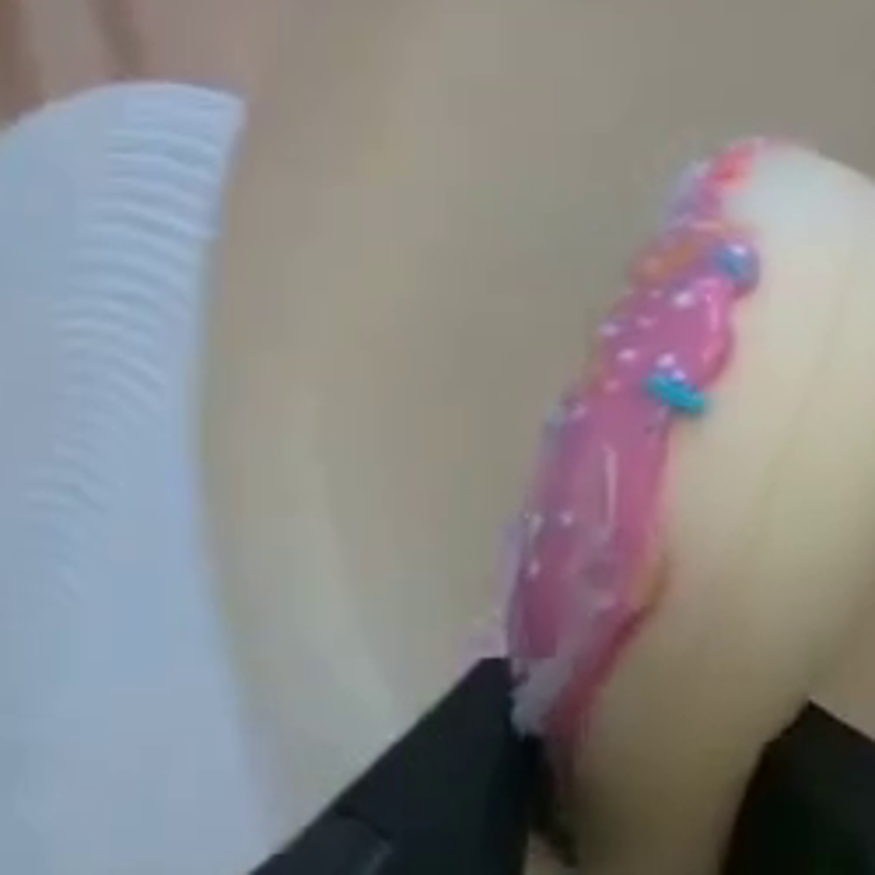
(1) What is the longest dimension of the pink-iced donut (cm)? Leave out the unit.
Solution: 5.6
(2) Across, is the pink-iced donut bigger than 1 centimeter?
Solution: Yes.
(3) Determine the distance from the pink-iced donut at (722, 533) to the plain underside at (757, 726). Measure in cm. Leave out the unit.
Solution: 1.6
